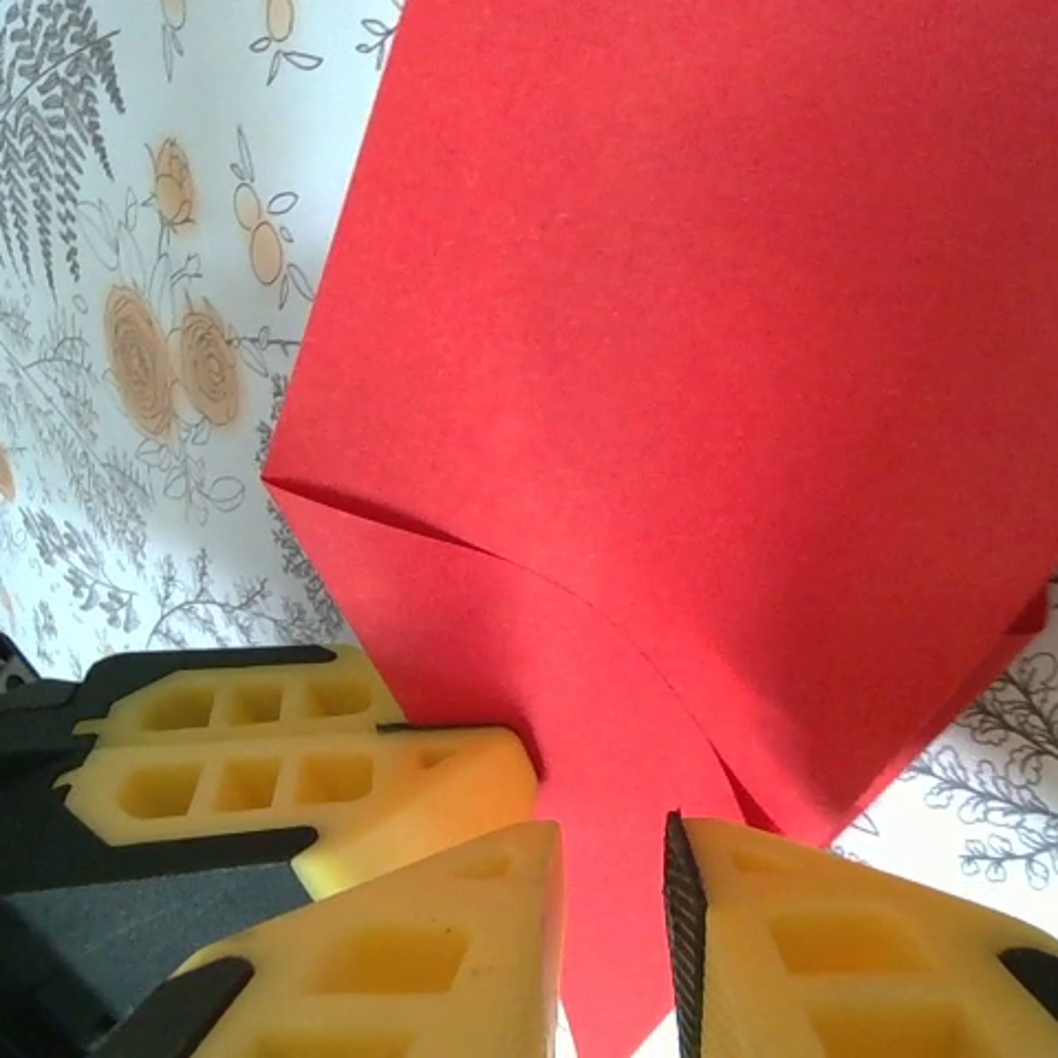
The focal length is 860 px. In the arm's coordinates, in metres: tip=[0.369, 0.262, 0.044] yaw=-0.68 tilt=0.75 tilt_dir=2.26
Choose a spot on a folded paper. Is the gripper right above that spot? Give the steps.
Folded paper: pixel (781, 375)
Going straight down, the gripper lands at: (746, 762)
Gap right in the picture ≈ 0.004 m
Gap up in the picture ≈ 0.049 m
Picture right, in the arm's axes = (cos(yaw), sin(yaw)) = (cos(-0.68), sin(-0.68)) = (0.778, -0.629)
Picture up, in the arm's axes = (-sin(yaw), cos(yaw)) = (0.629, 0.778)
Move = gap right × picture right + gap up × picture up = 0.004 × (0.778, -0.629) + 0.049 × (0.629, 0.778) = (0.034, 0.036) m
New position = tip + move = (0.369, 0.262) + (0.034, 0.036) = (0.403, 0.298) m
Distance to move = √(0.034² + 0.036²) = 0.050 m
Lined up (within 0.02 m)? 0.050 ≥ 0.02, so no
